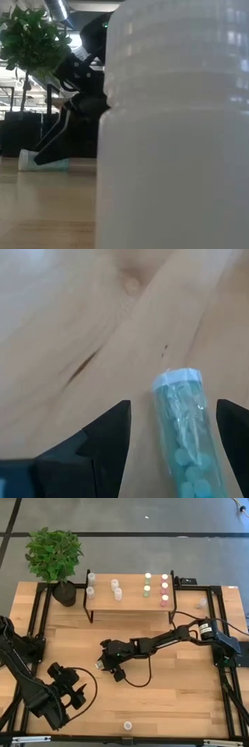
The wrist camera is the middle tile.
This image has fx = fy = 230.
### Q: in the tool frame, how should the end effector translate to align with the white cap at <177, 378>? Use millimetres. Return JSON. Positive means right and up.
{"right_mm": 0, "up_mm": 11}

### Report the distance the white cap at <177, 378> lies ahead of the fingertips along the gripper's heading. Use millimetres. Return JSON.
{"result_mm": 13}

